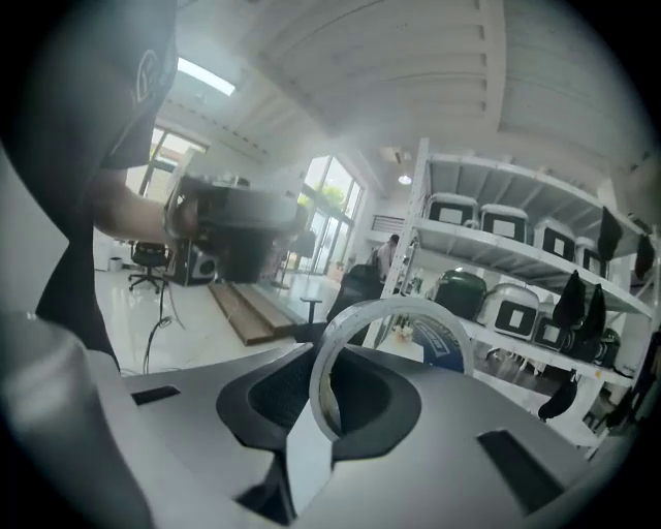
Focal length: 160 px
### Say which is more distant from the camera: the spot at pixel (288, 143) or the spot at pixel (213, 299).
spot at pixel (288, 143)

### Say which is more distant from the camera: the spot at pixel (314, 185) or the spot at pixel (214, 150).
spot at pixel (314, 185)

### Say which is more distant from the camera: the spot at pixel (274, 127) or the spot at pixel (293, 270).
spot at pixel (293, 270)

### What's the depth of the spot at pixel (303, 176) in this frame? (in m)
3.81

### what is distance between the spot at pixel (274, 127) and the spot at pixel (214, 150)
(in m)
1.23

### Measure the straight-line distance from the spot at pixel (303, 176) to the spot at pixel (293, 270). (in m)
2.70

